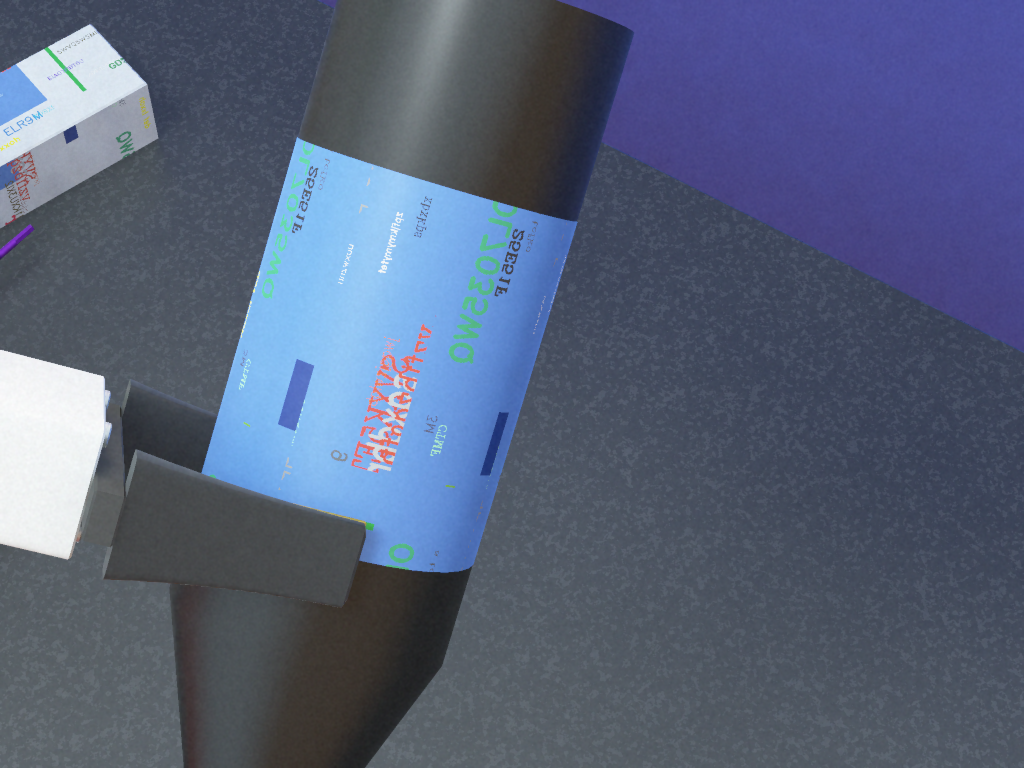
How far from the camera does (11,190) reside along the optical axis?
835 millimetres

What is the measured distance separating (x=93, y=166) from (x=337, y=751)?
19.73 inches

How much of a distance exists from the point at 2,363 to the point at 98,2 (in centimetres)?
53.8

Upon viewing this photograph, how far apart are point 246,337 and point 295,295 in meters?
0.02

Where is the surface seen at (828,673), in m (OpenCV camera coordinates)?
(0.117, 0.107, 0.741)

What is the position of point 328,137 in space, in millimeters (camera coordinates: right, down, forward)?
(-36, -48, 393)

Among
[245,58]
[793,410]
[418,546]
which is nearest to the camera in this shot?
[418,546]

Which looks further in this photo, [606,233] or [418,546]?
[606,233]

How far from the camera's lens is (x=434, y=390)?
391 mm

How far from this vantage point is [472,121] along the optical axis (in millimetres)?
383

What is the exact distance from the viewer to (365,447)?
39.0cm

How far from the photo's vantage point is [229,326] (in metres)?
0.82

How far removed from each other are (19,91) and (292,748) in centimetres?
50.5

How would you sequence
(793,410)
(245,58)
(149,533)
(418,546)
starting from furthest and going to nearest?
(245,58), (793,410), (418,546), (149,533)

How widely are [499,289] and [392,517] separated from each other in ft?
0.16

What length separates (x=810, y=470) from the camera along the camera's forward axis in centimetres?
78.8

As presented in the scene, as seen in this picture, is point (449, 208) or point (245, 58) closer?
point (449, 208)

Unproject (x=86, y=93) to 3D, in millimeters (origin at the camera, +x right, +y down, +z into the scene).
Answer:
(-179, -122, 841)

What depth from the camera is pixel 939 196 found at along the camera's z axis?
3.214 feet

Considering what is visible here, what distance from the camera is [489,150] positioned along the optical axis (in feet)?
1.26

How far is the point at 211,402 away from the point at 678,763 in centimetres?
23.6

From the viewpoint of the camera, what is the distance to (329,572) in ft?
1.27
